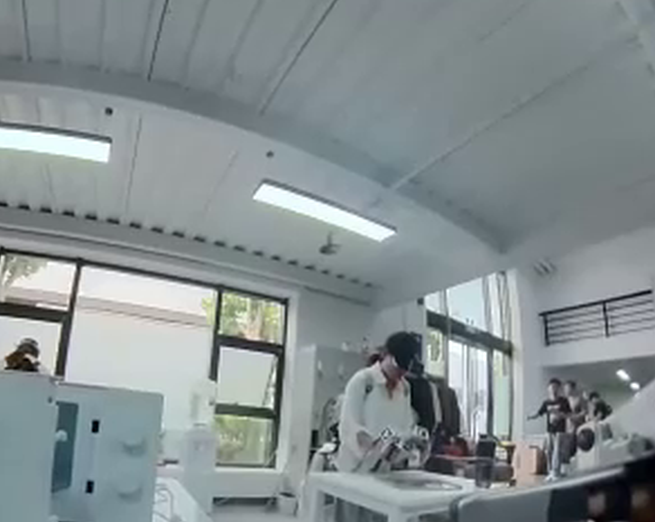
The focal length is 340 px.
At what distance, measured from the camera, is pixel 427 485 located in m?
1.33

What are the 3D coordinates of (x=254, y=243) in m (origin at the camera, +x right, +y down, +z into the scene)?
(-0.786, -0.217, 3.829)

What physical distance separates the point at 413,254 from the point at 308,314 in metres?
1.42

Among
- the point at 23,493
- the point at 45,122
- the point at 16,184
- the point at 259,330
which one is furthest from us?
the point at 259,330

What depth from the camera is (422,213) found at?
10.064 ft

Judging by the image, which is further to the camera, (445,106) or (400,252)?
(400,252)

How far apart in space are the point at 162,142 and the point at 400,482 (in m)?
2.62

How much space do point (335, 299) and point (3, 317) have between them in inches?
156.25

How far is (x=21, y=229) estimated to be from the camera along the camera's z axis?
257.6 cm

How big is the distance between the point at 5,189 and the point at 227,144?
2.13 metres

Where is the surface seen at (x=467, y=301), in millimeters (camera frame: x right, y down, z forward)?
(2501, 614, 6310)

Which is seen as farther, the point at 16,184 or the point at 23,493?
the point at 16,184

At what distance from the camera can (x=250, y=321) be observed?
399.2 cm

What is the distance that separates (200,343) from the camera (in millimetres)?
3550

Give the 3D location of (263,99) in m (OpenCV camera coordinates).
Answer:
(-0.344, -1.028, 2.182)

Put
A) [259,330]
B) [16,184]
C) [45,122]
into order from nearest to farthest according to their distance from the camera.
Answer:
[45,122]
[16,184]
[259,330]

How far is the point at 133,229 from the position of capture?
325.3cm

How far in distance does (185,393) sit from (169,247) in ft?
5.31

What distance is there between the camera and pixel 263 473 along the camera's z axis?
9.792ft

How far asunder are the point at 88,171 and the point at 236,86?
4.787ft

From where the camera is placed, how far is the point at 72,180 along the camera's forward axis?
249.6 centimetres

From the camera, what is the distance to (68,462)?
34.8 centimetres

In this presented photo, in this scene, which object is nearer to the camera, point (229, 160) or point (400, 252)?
point (229, 160)
